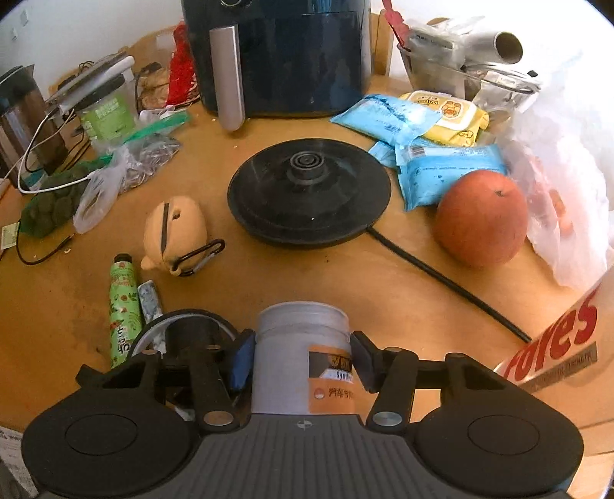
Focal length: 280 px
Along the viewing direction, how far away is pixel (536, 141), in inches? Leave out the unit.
7.1
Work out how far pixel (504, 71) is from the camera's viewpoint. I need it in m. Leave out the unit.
0.205
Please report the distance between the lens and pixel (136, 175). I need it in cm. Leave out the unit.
30.7
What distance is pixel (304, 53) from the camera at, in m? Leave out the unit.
0.273
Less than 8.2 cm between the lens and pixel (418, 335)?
Nope
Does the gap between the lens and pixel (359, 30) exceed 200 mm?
Yep
